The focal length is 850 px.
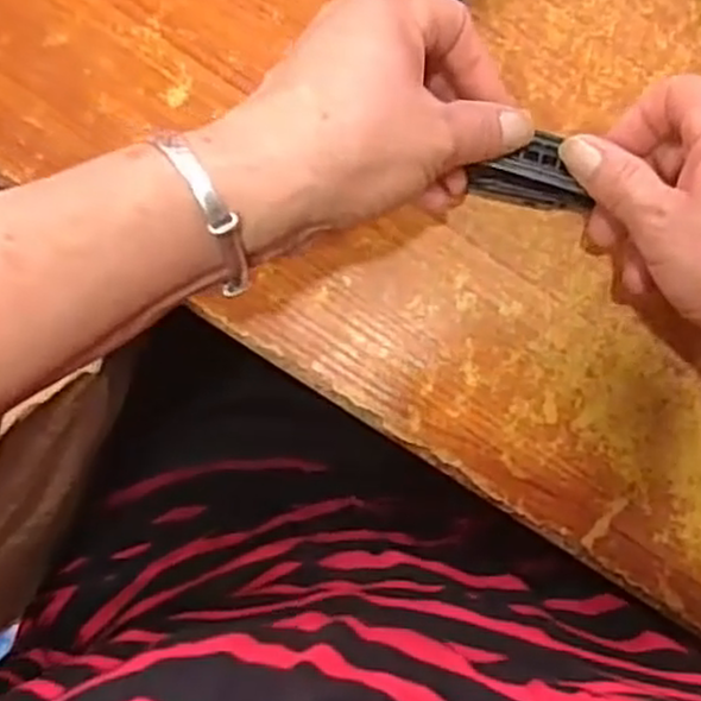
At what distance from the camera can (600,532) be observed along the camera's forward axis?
362 mm

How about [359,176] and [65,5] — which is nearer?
[359,176]

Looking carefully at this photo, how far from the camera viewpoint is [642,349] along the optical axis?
36.4 centimetres

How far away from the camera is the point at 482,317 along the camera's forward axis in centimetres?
37.1

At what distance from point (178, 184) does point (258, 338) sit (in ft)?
0.432

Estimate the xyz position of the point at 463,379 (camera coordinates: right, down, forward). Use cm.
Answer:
(5.2, 1.2, 37.0)

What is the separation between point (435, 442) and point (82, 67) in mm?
218

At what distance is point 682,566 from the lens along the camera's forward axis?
35.8 cm

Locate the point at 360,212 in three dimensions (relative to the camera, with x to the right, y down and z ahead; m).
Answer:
(0.005, -0.046, 0.284)

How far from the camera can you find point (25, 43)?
390 mm

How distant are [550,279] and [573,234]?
0.023 metres

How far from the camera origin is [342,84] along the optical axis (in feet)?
0.901

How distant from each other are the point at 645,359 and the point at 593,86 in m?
0.127

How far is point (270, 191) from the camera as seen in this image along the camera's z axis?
264 mm

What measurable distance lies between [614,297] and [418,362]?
92 mm

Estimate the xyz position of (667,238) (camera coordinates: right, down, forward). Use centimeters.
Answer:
(11.6, -4.1, 29.3)

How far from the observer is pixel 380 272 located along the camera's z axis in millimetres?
376

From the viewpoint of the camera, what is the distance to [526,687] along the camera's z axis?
248 millimetres

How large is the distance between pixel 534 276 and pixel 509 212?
1.22 inches
